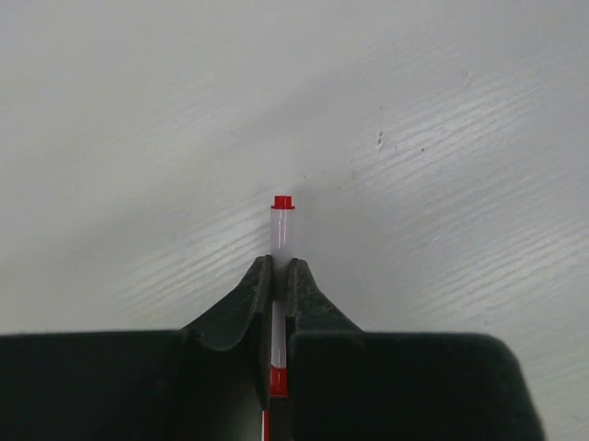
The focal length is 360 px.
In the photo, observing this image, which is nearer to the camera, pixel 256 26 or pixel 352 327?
pixel 352 327

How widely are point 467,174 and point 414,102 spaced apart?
3.8cm

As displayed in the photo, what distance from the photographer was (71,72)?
0.157 metres

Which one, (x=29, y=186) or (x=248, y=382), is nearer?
(x=248, y=382)

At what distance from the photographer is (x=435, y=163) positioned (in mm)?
152

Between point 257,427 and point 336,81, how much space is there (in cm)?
13.0

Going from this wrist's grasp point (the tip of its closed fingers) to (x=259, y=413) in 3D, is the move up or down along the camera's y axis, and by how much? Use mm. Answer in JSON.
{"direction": "down", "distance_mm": 28}

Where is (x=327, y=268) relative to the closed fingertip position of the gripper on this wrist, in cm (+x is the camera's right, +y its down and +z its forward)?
(1.9, 0.3, 1.1)

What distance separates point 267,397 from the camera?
102mm

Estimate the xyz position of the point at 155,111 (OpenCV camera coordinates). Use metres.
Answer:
(-0.062, -0.050, 0.157)

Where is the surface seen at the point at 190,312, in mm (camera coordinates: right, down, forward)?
(-50, 40, 167)

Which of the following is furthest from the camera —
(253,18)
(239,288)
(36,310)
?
(36,310)

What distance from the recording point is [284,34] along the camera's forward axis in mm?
150

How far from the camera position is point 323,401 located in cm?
3.0

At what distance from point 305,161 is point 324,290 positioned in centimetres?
5.8

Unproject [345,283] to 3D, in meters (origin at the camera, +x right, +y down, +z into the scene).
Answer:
(0.022, 0.026, 0.160)

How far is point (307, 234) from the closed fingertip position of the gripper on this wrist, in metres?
0.019

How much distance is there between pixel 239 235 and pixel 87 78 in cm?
9.6

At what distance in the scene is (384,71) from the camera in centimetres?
14.9

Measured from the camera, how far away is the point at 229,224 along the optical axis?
0.161m

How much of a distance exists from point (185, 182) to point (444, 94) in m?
0.117

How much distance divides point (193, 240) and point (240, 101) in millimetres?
65

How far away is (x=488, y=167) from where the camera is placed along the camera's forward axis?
151 millimetres

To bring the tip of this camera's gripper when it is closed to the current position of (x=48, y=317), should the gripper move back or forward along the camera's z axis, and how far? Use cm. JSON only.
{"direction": "forward", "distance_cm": 2.2}

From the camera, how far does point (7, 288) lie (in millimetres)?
171

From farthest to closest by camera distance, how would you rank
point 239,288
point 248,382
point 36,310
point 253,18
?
point 36,310, point 253,18, point 239,288, point 248,382

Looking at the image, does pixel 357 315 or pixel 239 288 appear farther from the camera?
pixel 357 315
